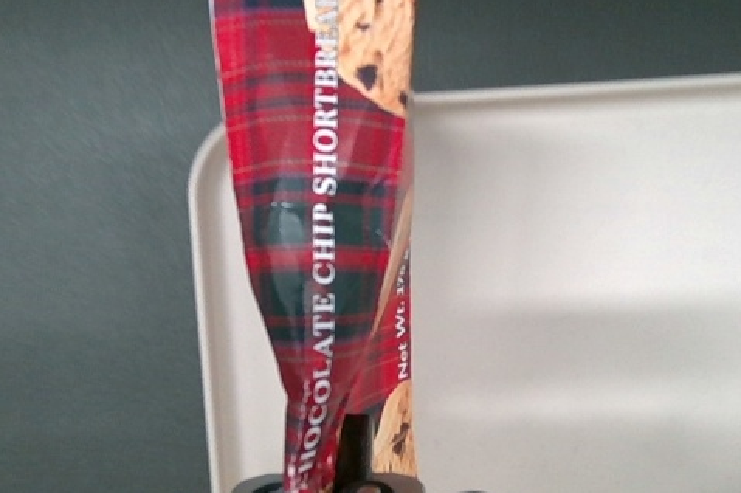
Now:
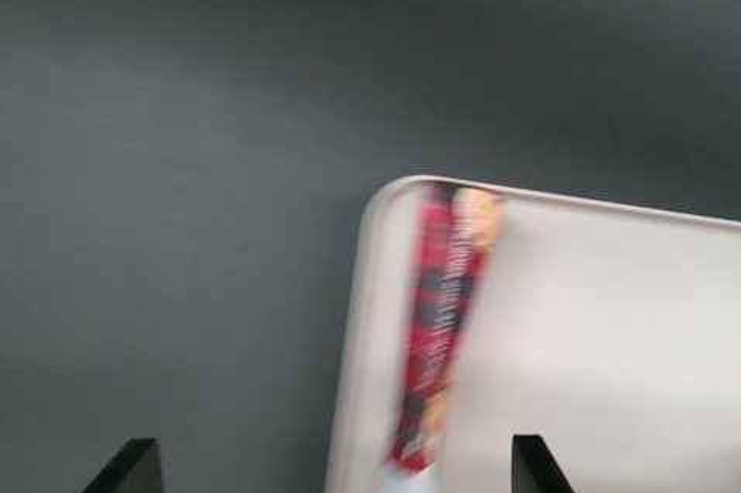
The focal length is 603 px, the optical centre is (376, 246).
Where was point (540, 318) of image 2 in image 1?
[506, 284]
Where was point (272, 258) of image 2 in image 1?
[78, 278]
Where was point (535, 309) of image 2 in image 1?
[495, 272]
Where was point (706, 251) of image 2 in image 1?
out of view
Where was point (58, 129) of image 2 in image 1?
out of view
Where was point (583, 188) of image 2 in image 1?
[532, 70]
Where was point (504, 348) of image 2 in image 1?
[460, 341]
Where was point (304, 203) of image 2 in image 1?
[109, 186]
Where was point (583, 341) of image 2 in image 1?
[580, 306]
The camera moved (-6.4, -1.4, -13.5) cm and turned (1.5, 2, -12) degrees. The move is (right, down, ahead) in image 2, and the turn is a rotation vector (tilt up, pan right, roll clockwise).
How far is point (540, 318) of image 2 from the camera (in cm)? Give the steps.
In image 1: (506, 284)
Lens distortion: small
With the camera's turn undone = (506, 284) rotated by (-1.5, -2, 12) degrees = (472, 323)
Disparity in x = 472 − 540 = -68 px
Pixels from centre = 472 − 376 = 96 px
Depth = (focal length × move right − pixels from centre × move ahead) / disparity = (603 × (-6.4) − 96 × (-13.5)) / (-68) = (-3859.2 − (-1296)) / (-68) = -2563.2 / (-68) = 37.7 cm
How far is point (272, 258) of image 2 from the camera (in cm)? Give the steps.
In image 1: (78, 278)
Lens distortion: small
With the camera's turn undone = (78, 278) rotated by (-1.5, -2, 12) degrees = (50, 228)
Disparity in x = 50 − 272 = -222 px
Pixels from centre = 50 − 376 = -326 px
Depth = (focal length × move right − pixels from centre × move ahead) / disparity = (603 × (-6.4) − (-326) × (-13.5)) / (-222) = (-3859.2 − 4401) / (-222) = -8260.2 / (-222) = 37.2 cm
